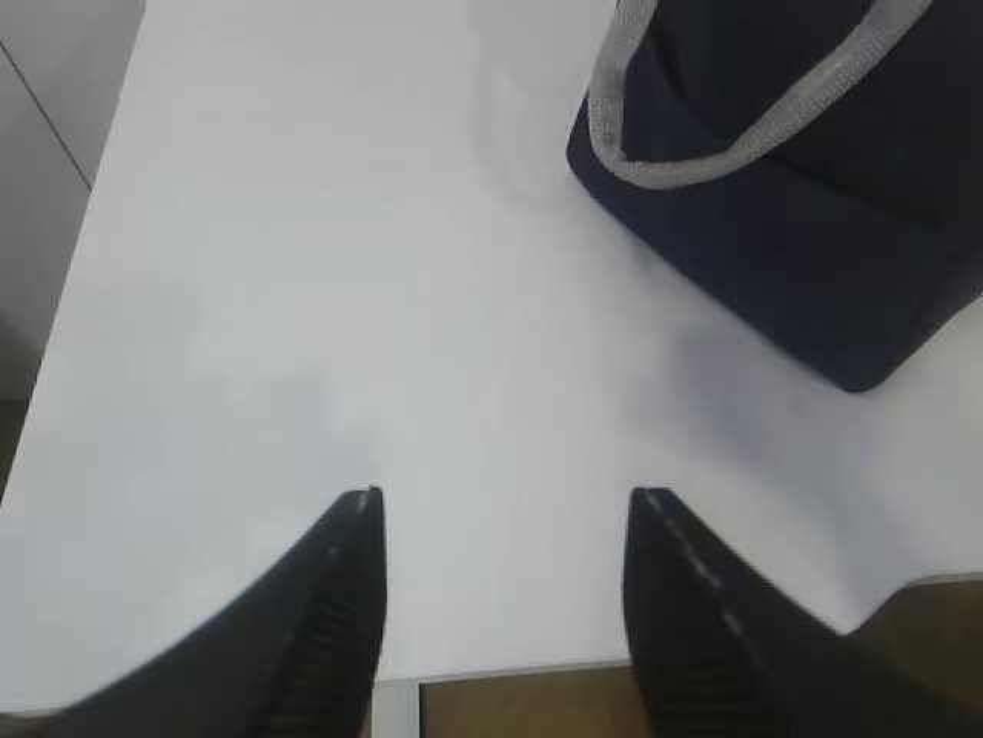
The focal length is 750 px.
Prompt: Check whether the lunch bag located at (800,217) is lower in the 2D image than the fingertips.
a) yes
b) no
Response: b

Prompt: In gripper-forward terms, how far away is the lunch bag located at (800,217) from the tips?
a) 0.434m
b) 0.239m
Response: b

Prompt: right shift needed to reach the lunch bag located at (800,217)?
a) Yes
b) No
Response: a

